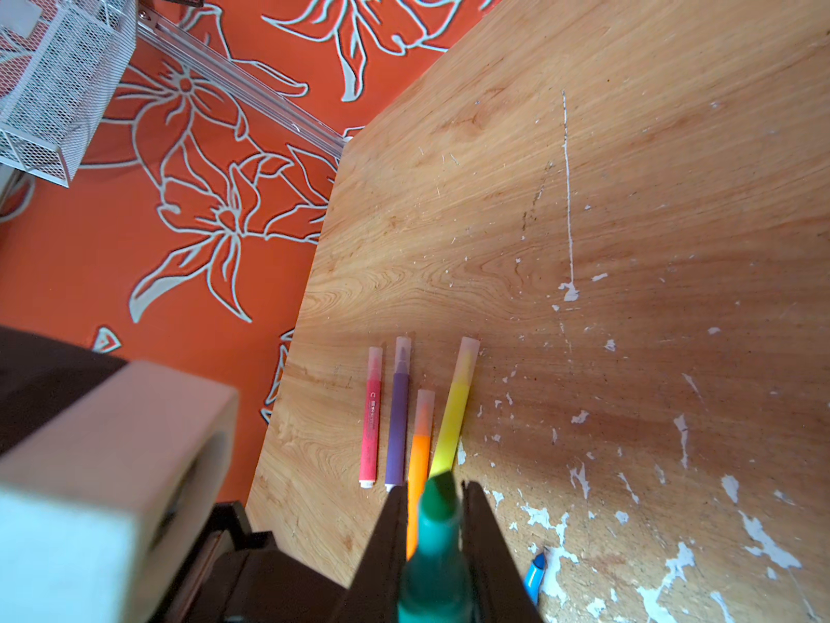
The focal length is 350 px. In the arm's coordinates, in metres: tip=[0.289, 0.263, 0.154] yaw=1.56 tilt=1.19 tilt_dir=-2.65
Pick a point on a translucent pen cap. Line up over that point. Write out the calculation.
Translucent pen cap: at (376, 349)
Where the gripper would land: (439, 503)
Gap right in the image ≈ -0.251 m
Gap up in the image ≈ 0.144 m
Image right, in the arm's axes = (cos(yaw), sin(yaw)) = (cos(1.56), sin(1.56)) = (0.011, 1.000)
Image up, in the arm's axes = (-sin(yaw), cos(yaw)) = (-1.000, 0.011)
Move = gap right · image right + gap up · image up = -0.251 · (0.011, 1.000) + 0.144 · (-1.000, 0.011) = (-0.147, -0.249) m
Goal = tip + move = (0.289, 0.263) + (-0.147, -0.249) = (0.142, 0.014) m
Length of the move = √((-0.147)² + (-0.249)²) = 0.289 m
Lined up to begin with (within 0.02 m)? 0.289 ≥ 0.02, so no
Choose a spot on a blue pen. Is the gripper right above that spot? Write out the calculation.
Blue pen: at (536, 574)
Where the gripper would land: (439, 503)
Gap right in the image ≈ -0.067 m (measured parallel to the ground, though from here the point appears right of the landing spot)
Gap up in the image ≈ -0.033 m
Image right, in the arm's axes = (cos(yaw), sin(yaw)) = (cos(1.56), sin(1.56)) = (0.011, 1.000)
Image up, in the arm's axes = (-sin(yaw), cos(yaw)) = (-1.000, 0.011)
Move = gap right · image right + gap up · image up = -0.067 · (0.011, 1.000) + (-0.033) · (-1.000, 0.011) = (0.032, -0.067) m
Goal = tip + move = (0.289, 0.263) + (0.032, -0.067) = (0.321, 0.196) m
Length of the move = √(0.032² + (-0.067)²) = 0.074 m
Lined up (within 0.02 m)? 0.074 ≥ 0.02, so no
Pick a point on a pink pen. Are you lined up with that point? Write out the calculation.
Pink pen: at (373, 398)
Where the gripper would land: (439, 503)
Gap right in the image ≈ -0.252 m
Gap up in the image ≈ 0.092 m
Image right, in the arm's axes = (cos(yaw), sin(yaw)) = (cos(1.56), sin(1.56)) = (0.011, 1.000)
Image up, in the arm's axes = (-sin(yaw), cos(yaw)) = (-1.000, 0.011)
Move = gap right · image right + gap up · image up = -0.252 · (0.011, 1.000) + 0.092 · (-1.000, 0.011) = (-0.095, -0.251) m
Goal = tip + move = (0.289, 0.263) + (-0.095, -0.251) = (0.194, 0.012) m
Length of the move = √((-0.095)² + (-0.251)²) = 0.268 m
Lined up (within 0.02 m)? 0.268 ≥ 0.02, so no
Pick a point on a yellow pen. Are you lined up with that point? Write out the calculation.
Yellow pen: at (453, 418)
Where the gripper would land: (439, 503)
Gap right in the image ≈ -0.131 m (measured parallel to the ground, though from here the point appears right of the landing spot)
Gap up in the image ≈ 0.057 m
Image right, in the arm's axes = (cos(yaw), sin(yaw)) = (cos(1.56), sin(1.56)) = (0.011, 1.000)
Image up, in the arm's axes = (-sin(yaw), cos(yaw)) = (-1.000, 0.011)
Move = gap right · image right + gap up · image up = -0.131 · (0.011, 1.000) + 0.057 · (-1.000, 0.011) = (-0.058, -0.130) m
Goal = tip + move = (0.289, 0.263) + (-0.058, -0.130) = (0.231, 0.133) m
Length of the move = √((-0.058)² + (-0.130)²) = 0.142 m
Lined up (within 0.02 m)? 0.142 ≥ 0.02, so no
